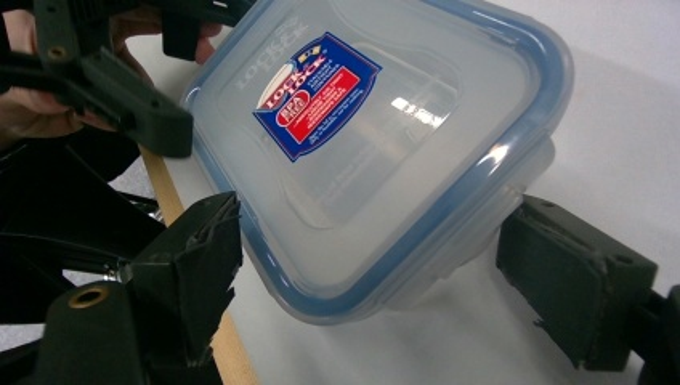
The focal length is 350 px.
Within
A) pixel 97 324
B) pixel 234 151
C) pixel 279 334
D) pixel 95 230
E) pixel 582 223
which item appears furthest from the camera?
pixel 95 230

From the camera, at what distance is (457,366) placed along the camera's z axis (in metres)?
0.110

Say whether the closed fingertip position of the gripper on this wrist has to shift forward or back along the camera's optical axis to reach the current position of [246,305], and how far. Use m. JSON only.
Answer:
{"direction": "forward", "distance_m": 0.047}

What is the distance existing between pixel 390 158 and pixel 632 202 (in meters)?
0.081

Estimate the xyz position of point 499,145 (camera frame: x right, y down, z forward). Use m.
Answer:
(0.029, -0.009, 0.064)

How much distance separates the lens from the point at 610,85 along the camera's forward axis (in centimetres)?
11.5

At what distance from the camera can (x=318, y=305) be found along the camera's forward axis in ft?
0.237

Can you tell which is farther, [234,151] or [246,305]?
[246,305]

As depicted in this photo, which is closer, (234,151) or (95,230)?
(234,151)

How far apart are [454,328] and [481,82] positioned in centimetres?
8.0

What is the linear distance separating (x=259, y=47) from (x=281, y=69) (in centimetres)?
2.2

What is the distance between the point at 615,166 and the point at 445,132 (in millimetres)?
74

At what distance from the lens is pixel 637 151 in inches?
4.13

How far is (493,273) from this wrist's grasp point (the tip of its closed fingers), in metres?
0.046

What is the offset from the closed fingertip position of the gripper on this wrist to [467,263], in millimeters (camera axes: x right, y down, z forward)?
(34, 18, 5)

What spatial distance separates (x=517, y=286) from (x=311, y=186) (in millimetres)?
56

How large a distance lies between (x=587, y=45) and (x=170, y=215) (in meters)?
0.221

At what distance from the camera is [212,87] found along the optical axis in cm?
12.7

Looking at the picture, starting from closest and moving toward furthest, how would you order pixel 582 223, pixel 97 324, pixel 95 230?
pixel 97 324, pixel 582 223, pixel 95 230

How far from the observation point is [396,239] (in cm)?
6.9

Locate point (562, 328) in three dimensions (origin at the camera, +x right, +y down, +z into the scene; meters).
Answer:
(0.046, 0.028, 0.071)

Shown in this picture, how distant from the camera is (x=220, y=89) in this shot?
0.121 metres

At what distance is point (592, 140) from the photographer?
11.2 centimetres

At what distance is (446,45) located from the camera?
7.7 cm

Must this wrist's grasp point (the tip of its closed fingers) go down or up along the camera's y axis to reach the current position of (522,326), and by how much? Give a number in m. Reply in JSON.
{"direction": "down", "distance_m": 0.034}

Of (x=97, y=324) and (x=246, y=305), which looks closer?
(x=97, y=324)

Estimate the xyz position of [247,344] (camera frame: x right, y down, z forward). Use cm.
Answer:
(-4.0, 6.7, 15.2)
